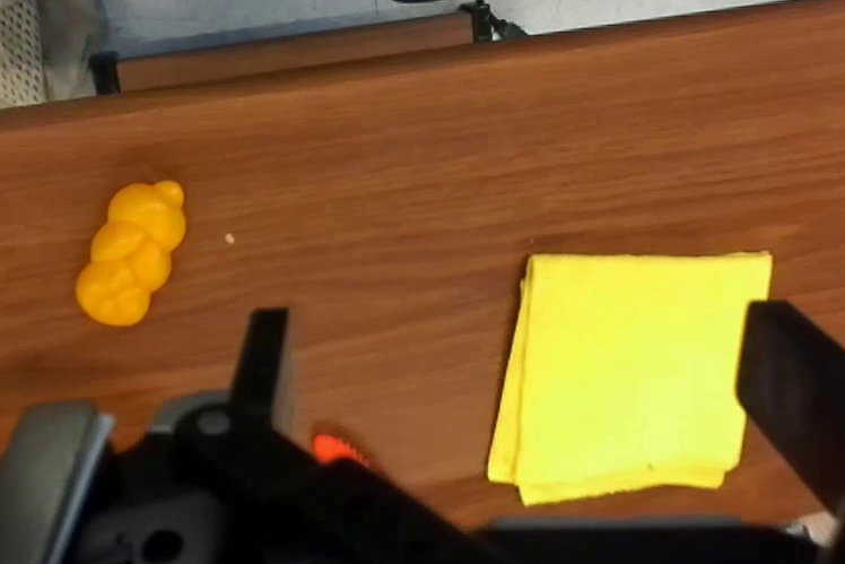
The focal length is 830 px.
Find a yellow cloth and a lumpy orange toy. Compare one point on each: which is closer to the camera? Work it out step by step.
Yellow cloth: pixel (623, 419), depth ~ 53.7 cm
Lumpy orange toy: pixel (140, 235), depth ~ 41.9 cm
Depths: 41.9 < 53.7
Closer: lumpy orange toy
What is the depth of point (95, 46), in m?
1.10
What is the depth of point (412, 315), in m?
0.49
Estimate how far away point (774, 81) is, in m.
0.48
